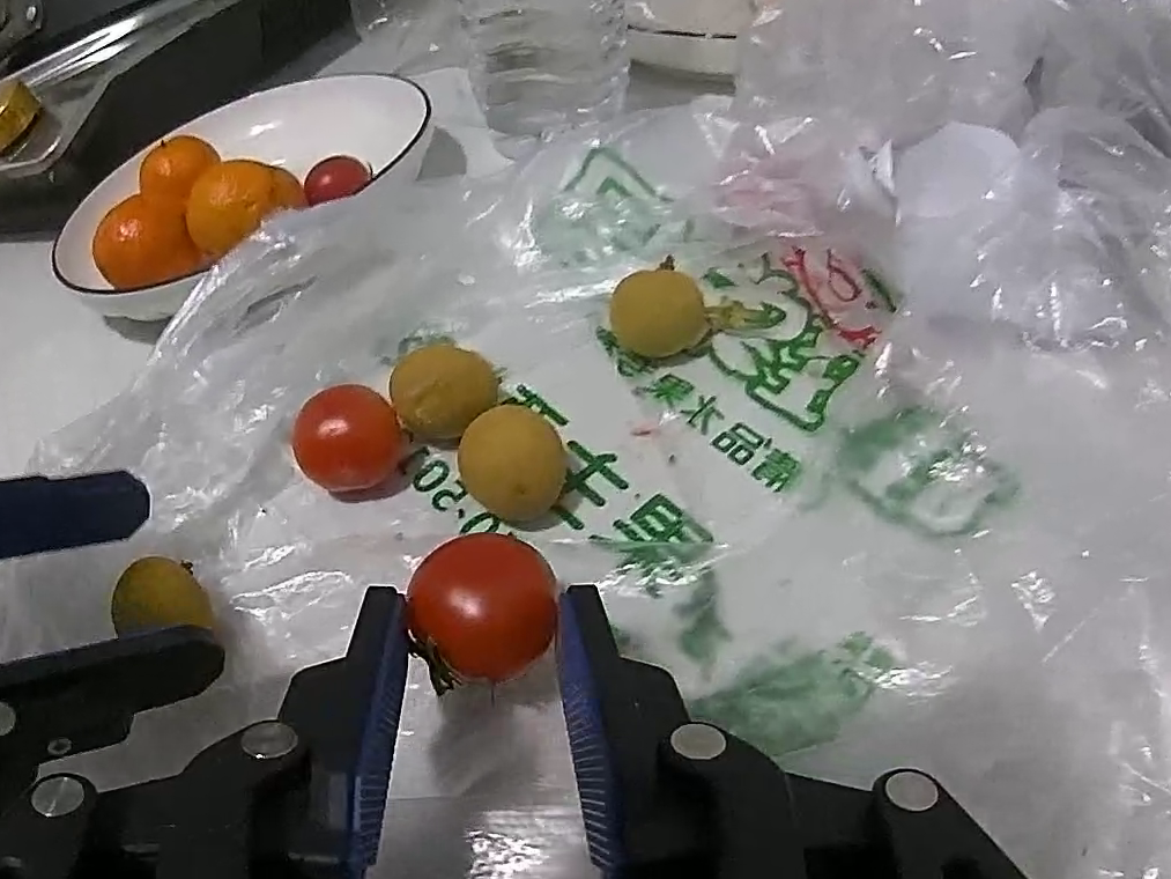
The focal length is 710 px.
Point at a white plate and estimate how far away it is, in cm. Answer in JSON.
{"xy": [376, 118], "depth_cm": 30.7}
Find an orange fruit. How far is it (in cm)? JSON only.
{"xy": [139, 244], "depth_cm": 23.5}
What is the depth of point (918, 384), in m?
0.16
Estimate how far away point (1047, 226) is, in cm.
13.7
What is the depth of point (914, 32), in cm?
14.7
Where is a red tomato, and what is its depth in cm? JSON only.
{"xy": [486, 593], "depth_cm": 11.9}
